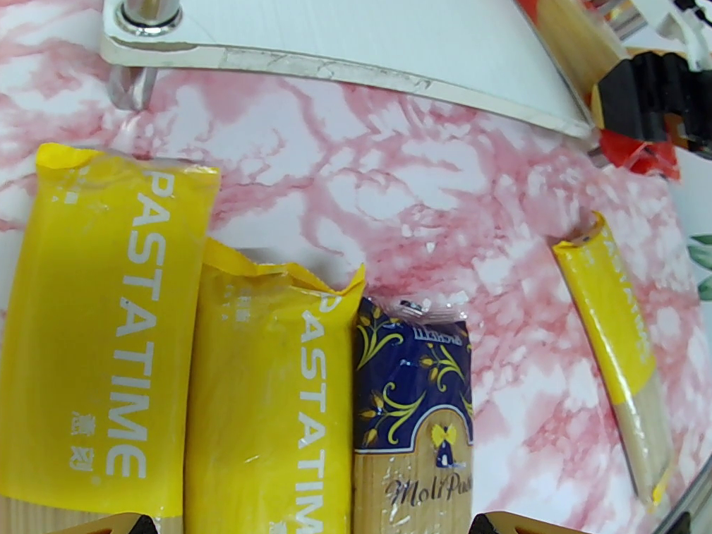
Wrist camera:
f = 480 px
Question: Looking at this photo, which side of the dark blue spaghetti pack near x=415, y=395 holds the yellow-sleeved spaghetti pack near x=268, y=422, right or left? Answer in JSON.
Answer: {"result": "left"}

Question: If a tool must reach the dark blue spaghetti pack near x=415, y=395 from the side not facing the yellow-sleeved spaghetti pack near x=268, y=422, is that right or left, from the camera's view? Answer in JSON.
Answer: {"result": "right"}

